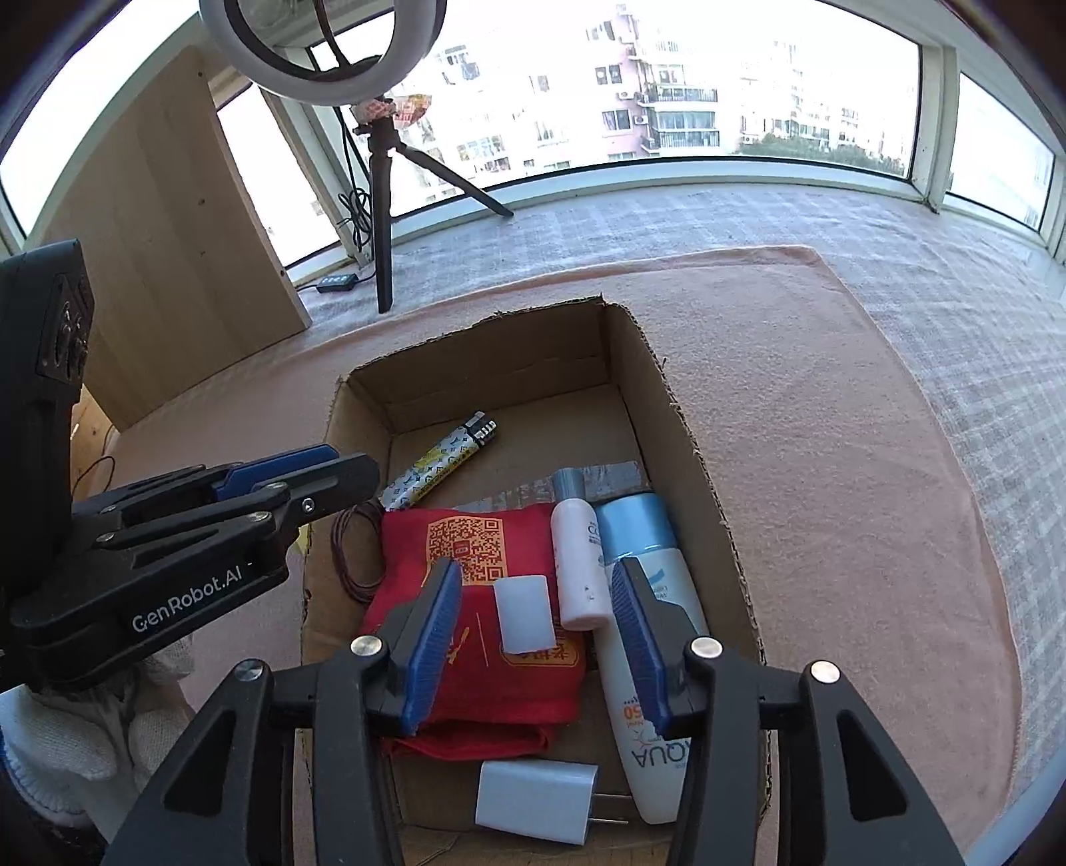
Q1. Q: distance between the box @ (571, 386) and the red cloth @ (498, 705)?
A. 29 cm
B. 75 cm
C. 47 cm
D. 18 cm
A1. D

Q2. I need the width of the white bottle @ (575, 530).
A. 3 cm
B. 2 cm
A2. B

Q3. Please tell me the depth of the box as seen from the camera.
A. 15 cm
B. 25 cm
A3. B

